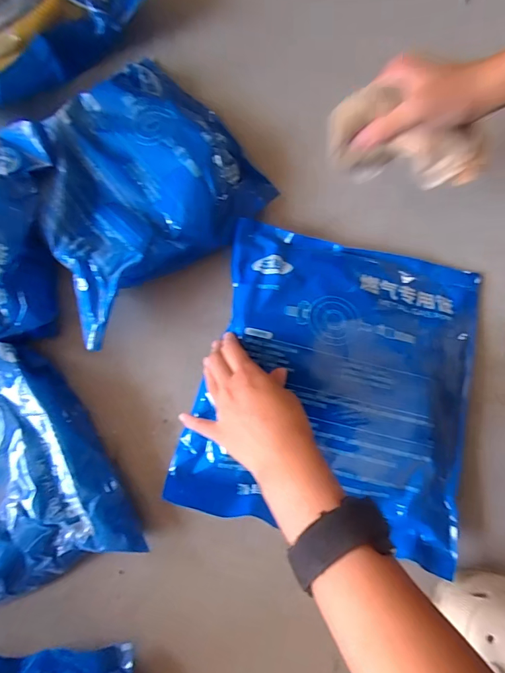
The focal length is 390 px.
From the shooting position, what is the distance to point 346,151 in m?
0.35

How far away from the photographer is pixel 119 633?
0.38 metres

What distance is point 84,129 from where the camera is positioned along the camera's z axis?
0.43 meters

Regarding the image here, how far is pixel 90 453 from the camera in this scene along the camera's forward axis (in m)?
0.39

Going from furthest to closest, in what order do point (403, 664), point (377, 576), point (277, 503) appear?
point (277, 503)
point (377, 576)
point (403, 664)

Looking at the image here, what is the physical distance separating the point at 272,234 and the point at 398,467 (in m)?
0.27

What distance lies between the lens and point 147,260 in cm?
38.4

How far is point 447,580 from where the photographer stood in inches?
14.14

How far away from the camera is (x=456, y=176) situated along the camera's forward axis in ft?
1.15

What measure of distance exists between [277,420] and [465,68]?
311 millimetres

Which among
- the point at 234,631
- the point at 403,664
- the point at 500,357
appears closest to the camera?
the point at 403,664

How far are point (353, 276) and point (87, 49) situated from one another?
0.42 metres

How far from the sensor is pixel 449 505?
384mm

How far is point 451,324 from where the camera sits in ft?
1.38

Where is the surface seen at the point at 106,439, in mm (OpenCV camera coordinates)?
(-150, 106, 406)

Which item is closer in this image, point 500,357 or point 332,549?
point 332,549

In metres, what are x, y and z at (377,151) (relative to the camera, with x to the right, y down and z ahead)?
(0.110, -0.163, 0.347)

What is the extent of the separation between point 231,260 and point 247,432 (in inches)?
7.96

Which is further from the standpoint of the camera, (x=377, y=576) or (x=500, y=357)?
(x=500, y=357)

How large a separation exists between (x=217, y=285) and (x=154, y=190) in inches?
4.76

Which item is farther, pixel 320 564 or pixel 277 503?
pixel 277 503

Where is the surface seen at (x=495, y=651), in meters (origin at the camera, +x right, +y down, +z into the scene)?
(0.196, 0.254, 0.318)

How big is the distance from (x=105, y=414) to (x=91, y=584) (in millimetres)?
162
